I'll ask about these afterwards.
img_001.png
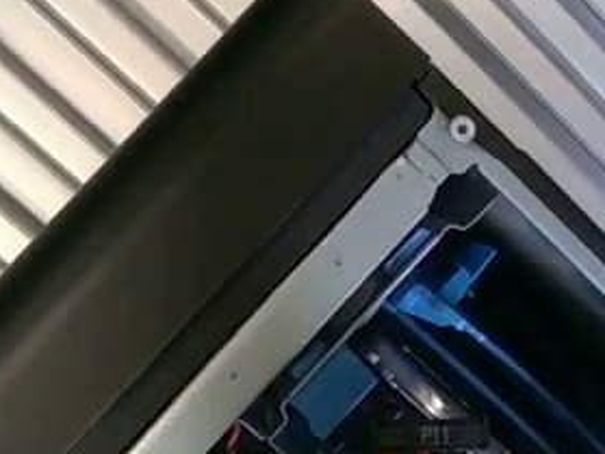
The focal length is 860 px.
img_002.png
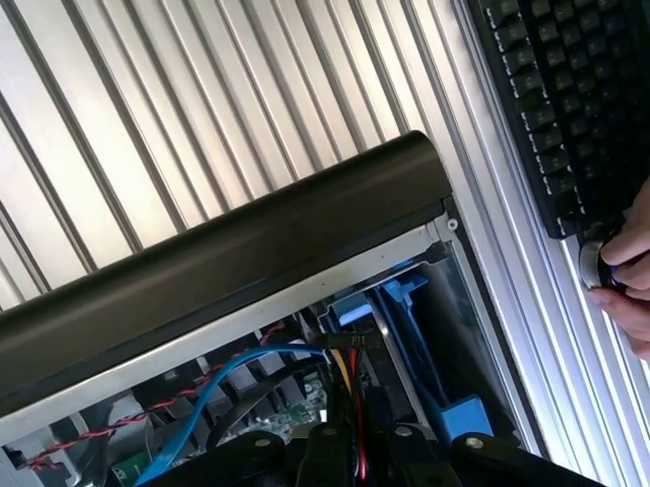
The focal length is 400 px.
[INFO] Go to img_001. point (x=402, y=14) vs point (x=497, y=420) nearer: Point (x=497, y=420)
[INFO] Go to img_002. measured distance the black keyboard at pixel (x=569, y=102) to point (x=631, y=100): 2.3 inches
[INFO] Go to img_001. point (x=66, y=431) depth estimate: 6.2 inches
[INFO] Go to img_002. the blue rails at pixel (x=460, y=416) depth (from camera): 7.9 inches
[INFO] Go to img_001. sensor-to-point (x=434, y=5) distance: 12.8 inches
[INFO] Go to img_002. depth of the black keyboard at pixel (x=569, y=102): 12.4 inches
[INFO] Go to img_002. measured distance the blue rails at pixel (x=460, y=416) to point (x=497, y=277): 7.8 inches
